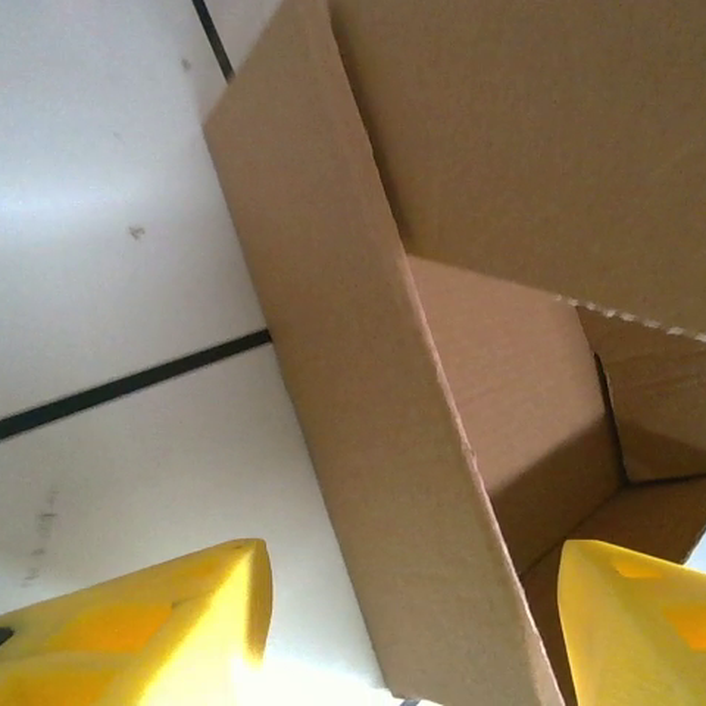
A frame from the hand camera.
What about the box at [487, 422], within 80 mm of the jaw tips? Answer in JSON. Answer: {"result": false}
